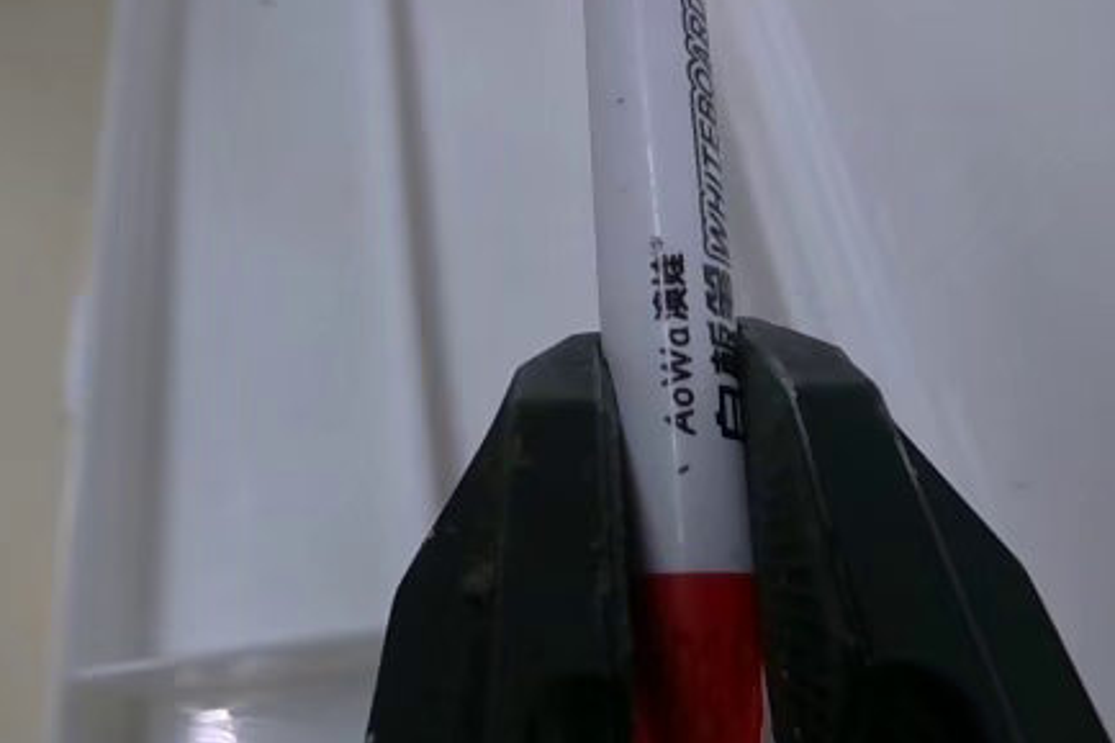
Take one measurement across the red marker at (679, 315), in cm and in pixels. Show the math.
Physical size ≈ 1.2 cm
Opposite edges: (602, 321), (732, 312)
Apparent size = √((732 - 602)² + (321 - 312)²) = 130 px
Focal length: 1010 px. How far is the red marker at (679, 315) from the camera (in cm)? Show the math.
Distance = focal length × physical size / apparent size = 1010 × 1.2 / 130 = 9.3 cm
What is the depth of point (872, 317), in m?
0.145
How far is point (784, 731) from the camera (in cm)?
7.0
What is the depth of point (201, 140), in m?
0.159
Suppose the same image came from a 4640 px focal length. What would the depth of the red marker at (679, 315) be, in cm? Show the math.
Distance = focal length × physical size / apparent size = 4640 × 1.2 / 130 = 42.8 cm
